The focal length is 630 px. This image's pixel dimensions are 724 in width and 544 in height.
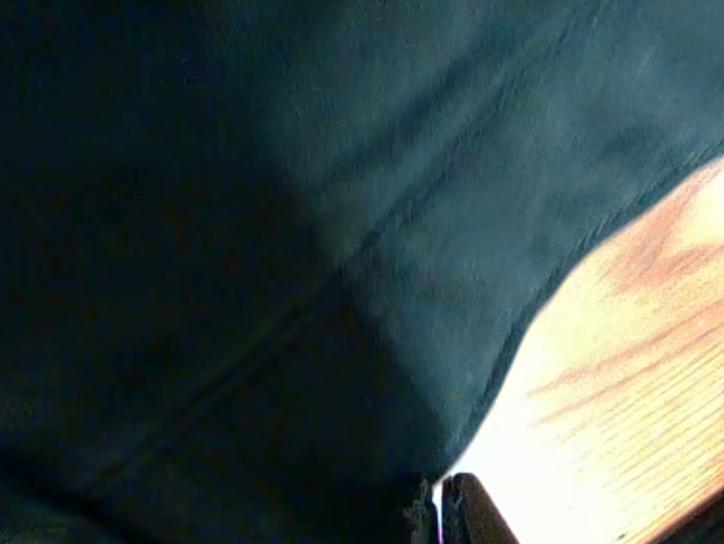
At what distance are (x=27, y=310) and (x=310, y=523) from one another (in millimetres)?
83

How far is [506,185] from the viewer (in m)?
0.14

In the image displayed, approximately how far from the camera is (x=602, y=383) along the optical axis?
187 millimetres

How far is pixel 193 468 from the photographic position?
13.6 cm

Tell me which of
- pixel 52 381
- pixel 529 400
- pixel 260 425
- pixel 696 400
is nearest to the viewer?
pixel 52 381

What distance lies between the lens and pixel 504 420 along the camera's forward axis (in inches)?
6.86

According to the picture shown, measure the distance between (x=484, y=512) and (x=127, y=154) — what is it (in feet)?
0.26

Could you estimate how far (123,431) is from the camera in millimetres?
127

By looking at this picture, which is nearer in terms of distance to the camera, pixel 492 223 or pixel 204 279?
pixel 204 279

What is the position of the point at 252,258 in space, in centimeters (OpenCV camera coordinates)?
(-2.0, -0.3, 12.3)

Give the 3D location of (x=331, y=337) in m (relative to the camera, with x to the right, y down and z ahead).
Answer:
(-0.006, 0.014, 0.137)

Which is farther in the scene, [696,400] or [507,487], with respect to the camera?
[696,400]

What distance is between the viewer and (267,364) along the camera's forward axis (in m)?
0.13

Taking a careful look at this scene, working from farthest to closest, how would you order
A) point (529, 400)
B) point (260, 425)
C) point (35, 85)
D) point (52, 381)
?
point (529, 400), point (260, 425), point (52, 381), point (35, 85)

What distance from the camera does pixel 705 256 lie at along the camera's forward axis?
0.592 feet

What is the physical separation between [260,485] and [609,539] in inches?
6.40

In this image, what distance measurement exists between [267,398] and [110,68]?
7.1 cm

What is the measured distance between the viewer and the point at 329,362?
0.14 m

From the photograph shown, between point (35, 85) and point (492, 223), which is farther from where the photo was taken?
point (492, 223)

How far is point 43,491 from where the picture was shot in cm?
12.5

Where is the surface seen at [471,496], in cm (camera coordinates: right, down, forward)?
(1.5, 3.0, 8.1)

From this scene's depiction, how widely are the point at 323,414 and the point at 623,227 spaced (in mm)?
91
